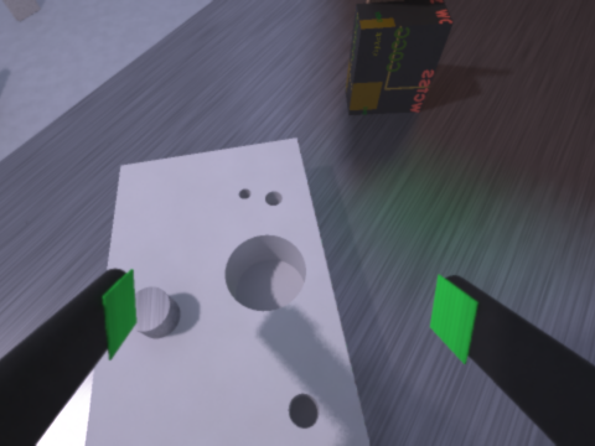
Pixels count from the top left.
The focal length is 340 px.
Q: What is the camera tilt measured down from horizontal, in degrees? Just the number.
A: 59
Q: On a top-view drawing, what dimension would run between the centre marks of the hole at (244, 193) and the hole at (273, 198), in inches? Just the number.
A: 0.7
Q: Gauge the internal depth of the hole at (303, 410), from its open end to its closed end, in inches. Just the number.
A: 0.8
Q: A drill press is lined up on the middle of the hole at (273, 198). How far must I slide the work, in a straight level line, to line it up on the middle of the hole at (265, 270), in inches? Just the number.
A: 1.9
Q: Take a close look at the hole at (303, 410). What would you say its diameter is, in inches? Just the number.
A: 0.5
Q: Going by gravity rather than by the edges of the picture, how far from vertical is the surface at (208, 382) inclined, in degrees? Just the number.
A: 90
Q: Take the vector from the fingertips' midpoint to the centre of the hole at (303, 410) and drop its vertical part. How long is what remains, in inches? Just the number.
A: 1.2
